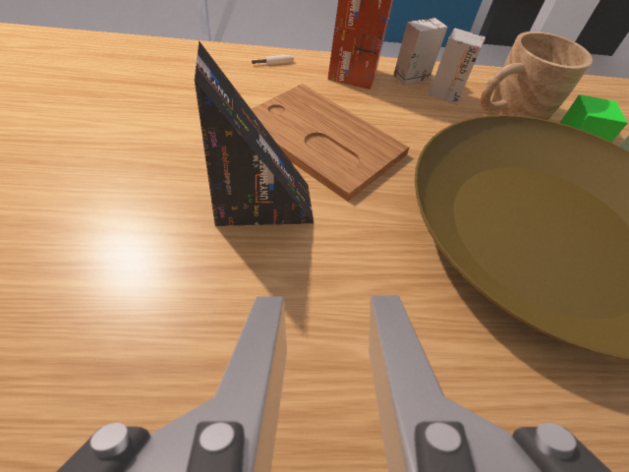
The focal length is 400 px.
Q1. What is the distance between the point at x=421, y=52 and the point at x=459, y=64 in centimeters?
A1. 4.7 cm

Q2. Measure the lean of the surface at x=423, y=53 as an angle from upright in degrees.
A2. 0 degrees

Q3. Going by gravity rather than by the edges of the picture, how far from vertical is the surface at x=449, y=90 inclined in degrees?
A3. 0 degrees

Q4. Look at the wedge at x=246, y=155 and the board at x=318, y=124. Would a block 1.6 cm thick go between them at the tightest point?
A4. No

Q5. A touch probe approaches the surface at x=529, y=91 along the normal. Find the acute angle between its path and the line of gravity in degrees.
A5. 87 degrees

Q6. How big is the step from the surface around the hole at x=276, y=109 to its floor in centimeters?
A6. 0.3 cm

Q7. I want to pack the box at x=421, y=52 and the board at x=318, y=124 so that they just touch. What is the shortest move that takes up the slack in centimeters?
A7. 10.6 cm

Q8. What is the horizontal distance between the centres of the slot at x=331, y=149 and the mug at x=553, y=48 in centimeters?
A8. 24.7 cm

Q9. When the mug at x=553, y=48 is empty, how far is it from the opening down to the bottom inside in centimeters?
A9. 7.3 cm

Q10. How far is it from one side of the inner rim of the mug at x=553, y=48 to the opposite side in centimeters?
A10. 6.7 cm

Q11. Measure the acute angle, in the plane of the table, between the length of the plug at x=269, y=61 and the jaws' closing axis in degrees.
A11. 21 degrees

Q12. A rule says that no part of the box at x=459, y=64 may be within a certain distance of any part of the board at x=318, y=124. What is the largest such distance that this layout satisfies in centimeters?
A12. 11.1 cm

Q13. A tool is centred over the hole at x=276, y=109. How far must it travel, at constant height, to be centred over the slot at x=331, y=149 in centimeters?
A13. 7.9 cm

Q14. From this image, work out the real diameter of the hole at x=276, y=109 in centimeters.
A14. 1.7 cm

